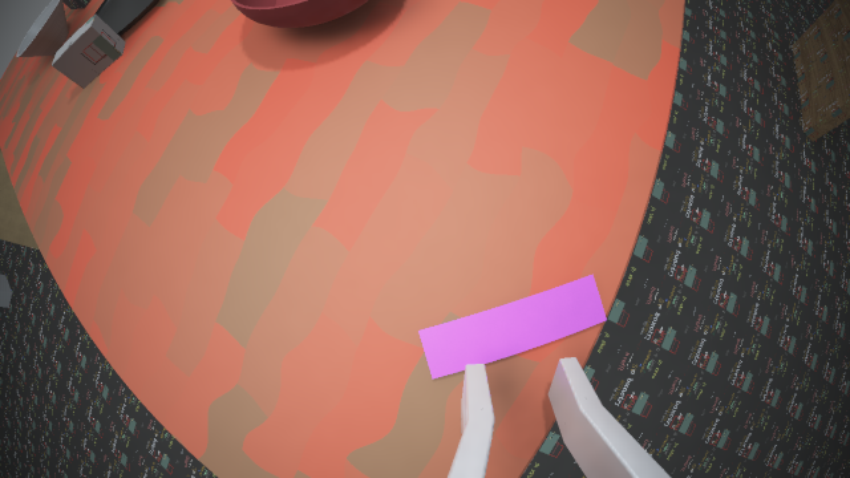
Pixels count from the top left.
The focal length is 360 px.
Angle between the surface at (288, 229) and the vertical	90 deg
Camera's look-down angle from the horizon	77 deg
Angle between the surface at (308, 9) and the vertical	7 deg
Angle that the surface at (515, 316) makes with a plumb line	90 deg
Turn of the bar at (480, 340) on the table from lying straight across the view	16 deg
